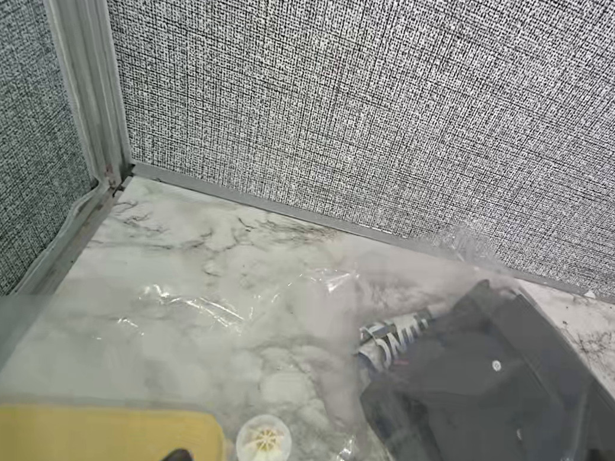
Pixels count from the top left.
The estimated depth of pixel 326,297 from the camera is 52.8 centimetres.
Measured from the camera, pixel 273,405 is 43.5 centimetres away.
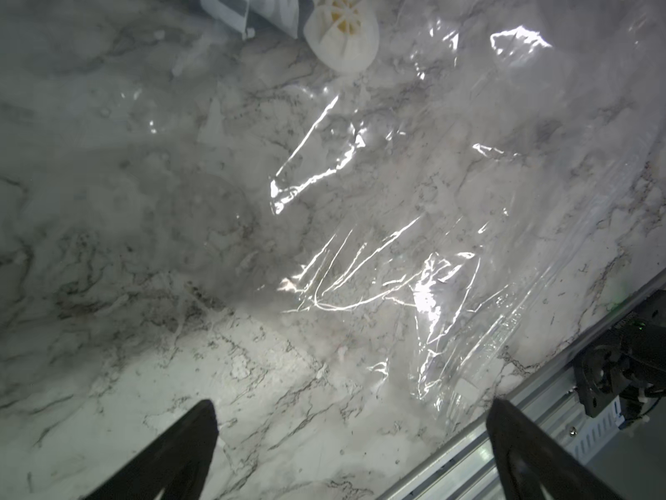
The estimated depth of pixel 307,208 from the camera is 18.2 centimetres.
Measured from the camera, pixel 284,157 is 17.5 centimetres away.
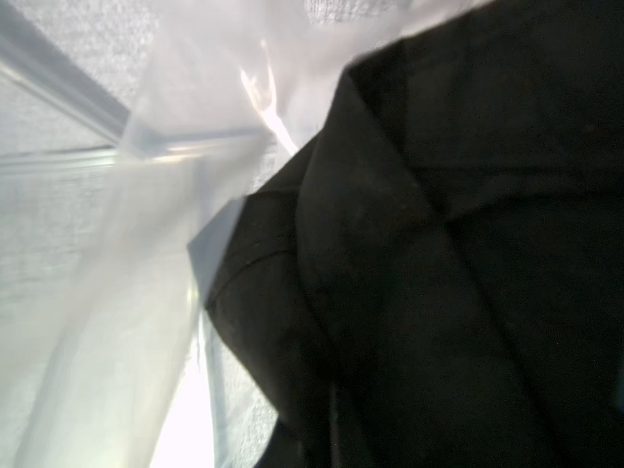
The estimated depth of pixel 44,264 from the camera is 61.2 centimetres.
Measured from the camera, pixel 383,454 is 8.6 centimetres away.
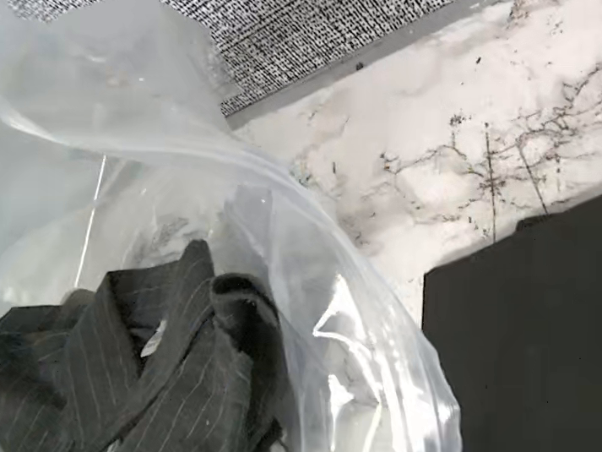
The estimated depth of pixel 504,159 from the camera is 26.4 centimetres.
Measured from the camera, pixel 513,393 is 21.8 centimetres away.
